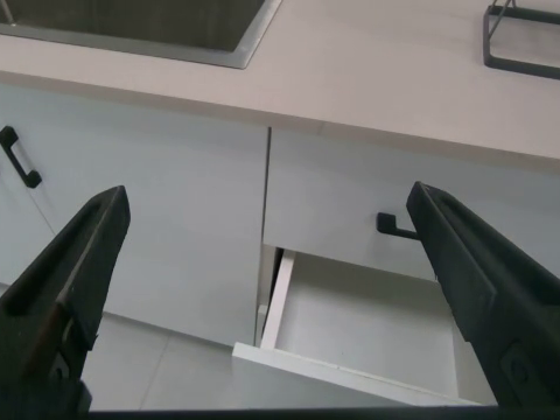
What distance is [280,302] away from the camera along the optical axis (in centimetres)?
52.3

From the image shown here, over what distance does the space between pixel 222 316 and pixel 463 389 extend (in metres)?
0.41

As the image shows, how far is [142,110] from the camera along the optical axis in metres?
0.36

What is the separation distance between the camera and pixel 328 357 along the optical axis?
0.60 meters

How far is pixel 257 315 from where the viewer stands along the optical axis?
676 mm

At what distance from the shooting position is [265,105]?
1.082 feet

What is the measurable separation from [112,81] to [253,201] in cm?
19.5

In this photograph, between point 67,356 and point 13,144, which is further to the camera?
point 13,144

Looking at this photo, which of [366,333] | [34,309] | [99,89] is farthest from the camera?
[366,333]

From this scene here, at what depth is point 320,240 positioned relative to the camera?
47.7 centimetres

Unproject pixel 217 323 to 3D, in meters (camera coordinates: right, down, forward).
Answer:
(-0.123, 0.221, 0.724)

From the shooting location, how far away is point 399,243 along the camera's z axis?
0.46m

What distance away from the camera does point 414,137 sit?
1.052 ft

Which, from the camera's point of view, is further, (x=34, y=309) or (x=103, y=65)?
(x=103, y=65)

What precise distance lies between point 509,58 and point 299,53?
0.22 meters

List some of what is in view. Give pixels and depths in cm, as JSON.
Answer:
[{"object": "open drawer", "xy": [361, 321], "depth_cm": 64.4}]

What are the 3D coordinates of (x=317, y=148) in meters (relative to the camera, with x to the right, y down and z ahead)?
(0.034, -0.057, 0.359)

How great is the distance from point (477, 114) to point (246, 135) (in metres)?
0.20
